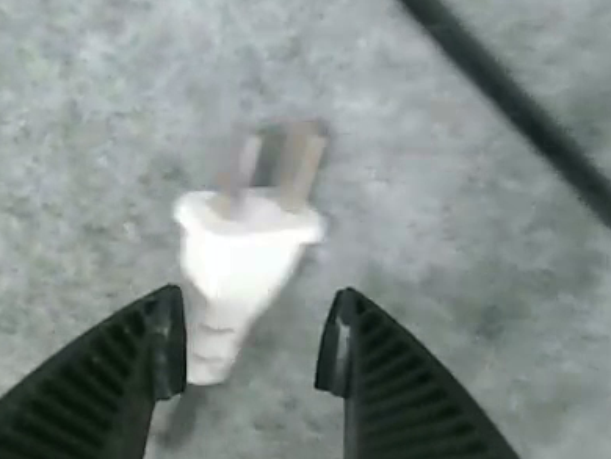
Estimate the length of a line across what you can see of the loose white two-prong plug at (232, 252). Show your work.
True size ≈ 2.4 cm
Endpoints: (180, 252), (304, 252)
Apparent size = 304 − 180 = 124 px
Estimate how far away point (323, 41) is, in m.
0.119
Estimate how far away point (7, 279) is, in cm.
13.7
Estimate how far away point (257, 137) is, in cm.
12.6
